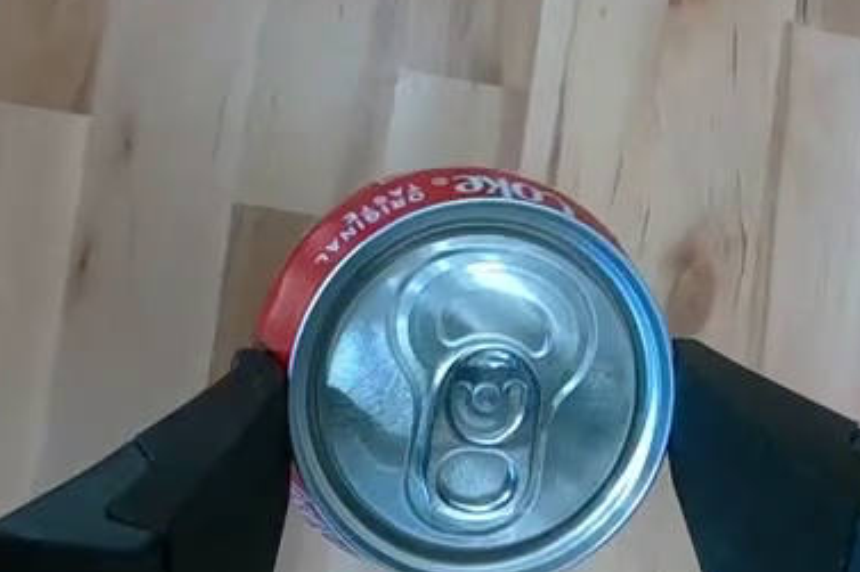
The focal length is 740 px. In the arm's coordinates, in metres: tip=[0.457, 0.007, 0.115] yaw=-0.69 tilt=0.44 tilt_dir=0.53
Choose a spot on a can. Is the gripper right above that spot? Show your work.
Can: at (464, 329)
Where the gripper would land: (467, 385)
Offset right in the picture ≈ -0.003 m
Offset up in the picture ≈ 0.008 m
Picture right, in the arm's axes = (cos(yaw), sin(yaw)) = (cos(-0.69), sin(-0.69)) = (0.771, -0.637)
Picture up, in the arm's axes = (-sin(yaw), cos(yaw)) = (0.637, 0.771)
Move = offset right × picture right + offset up × picture up = -0.003 × (0.771, -0.637) + 0.008 × (0.637, 0.771) = (0.003, 0.008) m
Goal = tip + move = (0.457, 0.007) + (0.003, 0.008) = (0.460, 0.015) m
Distance to move = √(0.003² + 0.008²) = 0.009 m
Lined up (within 0.02 m)? 0.009 < 0.02, so yes
